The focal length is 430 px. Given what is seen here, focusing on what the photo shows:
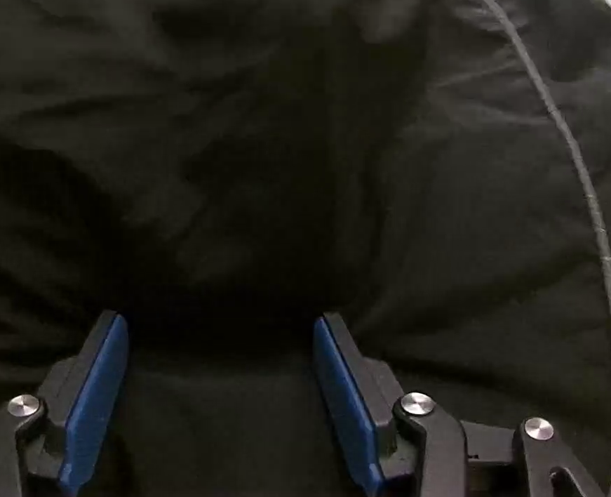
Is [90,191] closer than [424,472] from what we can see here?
No

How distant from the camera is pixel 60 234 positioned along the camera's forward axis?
0.127 meters

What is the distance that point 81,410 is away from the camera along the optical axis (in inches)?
2.92

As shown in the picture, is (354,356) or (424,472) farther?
(354,356)

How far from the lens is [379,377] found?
0.308ft

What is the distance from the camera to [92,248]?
0.427 feet

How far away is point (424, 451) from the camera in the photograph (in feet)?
0.235

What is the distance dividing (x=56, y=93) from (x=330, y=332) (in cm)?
12.0

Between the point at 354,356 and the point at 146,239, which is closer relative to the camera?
the point at 354,356

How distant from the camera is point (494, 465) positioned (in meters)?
0.073

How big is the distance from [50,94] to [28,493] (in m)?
0.130

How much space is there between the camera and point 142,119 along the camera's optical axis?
13.6cm

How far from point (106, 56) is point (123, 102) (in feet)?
0.069

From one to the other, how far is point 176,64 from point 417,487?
5.78 inches

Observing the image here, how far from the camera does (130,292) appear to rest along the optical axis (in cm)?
13.3

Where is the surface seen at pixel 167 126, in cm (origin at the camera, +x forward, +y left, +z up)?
(13.7, 4.6, 4.1)

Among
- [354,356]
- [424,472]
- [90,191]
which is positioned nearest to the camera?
[424,472]

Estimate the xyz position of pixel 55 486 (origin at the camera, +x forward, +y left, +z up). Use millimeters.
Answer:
(59, 41, -43)

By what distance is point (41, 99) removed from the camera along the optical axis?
4.95 inches

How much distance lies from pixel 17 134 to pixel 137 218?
0.177ft

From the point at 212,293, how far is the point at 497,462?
0.097 metres

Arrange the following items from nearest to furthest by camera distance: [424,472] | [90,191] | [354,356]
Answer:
[424,472]
[354,356]
[90,191]

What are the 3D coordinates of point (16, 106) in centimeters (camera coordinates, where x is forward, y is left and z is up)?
(12.3, 10.0, 5.0)
